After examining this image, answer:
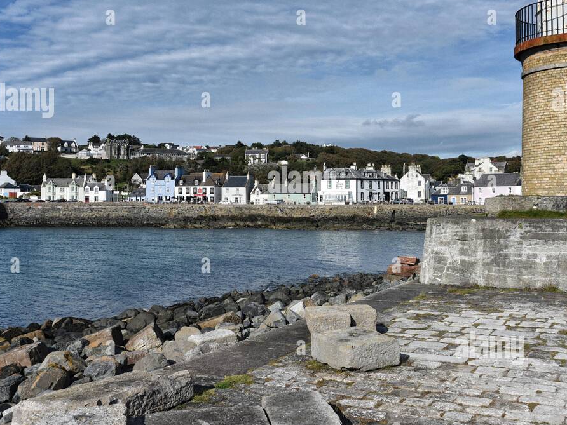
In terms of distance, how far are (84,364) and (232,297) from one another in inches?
392

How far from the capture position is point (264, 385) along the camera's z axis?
17.6 feet

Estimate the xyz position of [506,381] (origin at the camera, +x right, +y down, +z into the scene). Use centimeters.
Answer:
(221, 167, 527)

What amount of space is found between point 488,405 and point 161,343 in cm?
795

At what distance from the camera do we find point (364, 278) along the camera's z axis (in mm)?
22661

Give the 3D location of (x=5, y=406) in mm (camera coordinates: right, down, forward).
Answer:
(-3562, 2497, 7068)

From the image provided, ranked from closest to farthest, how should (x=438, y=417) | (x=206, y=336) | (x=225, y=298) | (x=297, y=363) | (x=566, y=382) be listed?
(x=438, y=417) < (x=566, y=382) < (x=297, y=363) < (x=206, y=336) < (x=225, y=298)

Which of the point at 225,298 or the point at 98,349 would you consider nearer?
the point at 98,349

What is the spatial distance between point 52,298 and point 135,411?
61.0ft

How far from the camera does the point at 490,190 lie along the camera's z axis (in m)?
69.4

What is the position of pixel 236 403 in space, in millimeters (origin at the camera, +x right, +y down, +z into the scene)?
(-419, 1703, 4829)

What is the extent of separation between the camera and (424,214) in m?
70.3

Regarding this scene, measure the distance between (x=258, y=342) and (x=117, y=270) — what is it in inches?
914

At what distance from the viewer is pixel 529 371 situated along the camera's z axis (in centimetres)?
558

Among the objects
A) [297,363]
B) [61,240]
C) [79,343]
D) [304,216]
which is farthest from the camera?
[304,216]

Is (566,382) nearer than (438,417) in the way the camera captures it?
No

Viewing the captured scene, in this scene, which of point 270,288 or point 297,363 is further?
point 270,288

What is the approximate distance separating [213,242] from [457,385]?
42.2 m

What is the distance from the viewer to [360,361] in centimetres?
569

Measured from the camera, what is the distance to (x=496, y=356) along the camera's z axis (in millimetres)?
6172

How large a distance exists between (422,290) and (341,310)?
4.49m

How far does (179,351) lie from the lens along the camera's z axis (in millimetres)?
9584

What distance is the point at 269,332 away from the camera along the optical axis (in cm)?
794
